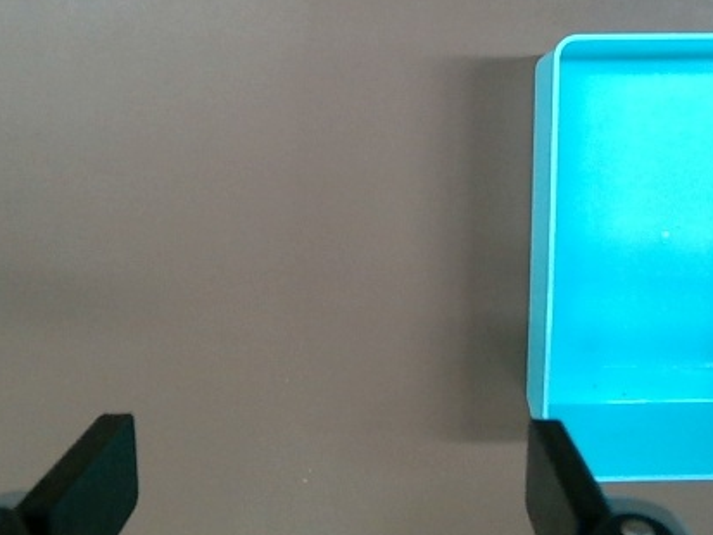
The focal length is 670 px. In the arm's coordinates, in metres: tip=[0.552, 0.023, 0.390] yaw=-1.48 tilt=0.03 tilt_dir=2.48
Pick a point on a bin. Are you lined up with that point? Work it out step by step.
Bin: at (542, 239)
Going straight down, the gripper lands at: (373, 197)
Gap right in the image ~ 0.125 m
Gap up in the image ~ -0.023 m
Image right, in the arm's axes = (cos(yaw), sin(yaw)) = (cos(-1.48), sin(-1.48)) = (0.091, -0.996)
Image up, in the arm's axes = (-sin(yaw), cos(yaw)) = (0.996, 0.091)
Move = gap right * image right + gap up * image up = 0.125 * (0.091, -0.996) + (-0.023) * (0.996, 0.091) = (-0.012, -0.127) m
Target = tip + move = (0.552, 0.023) + (-0.012, -0.127) = (0.540, -0.104) m
Length of the move = sqrt((-0.012)**2 + (-0.127)**2) = 0.128 m
Lined up (within 0.02 m)? 0.128 >= 0.02, so no
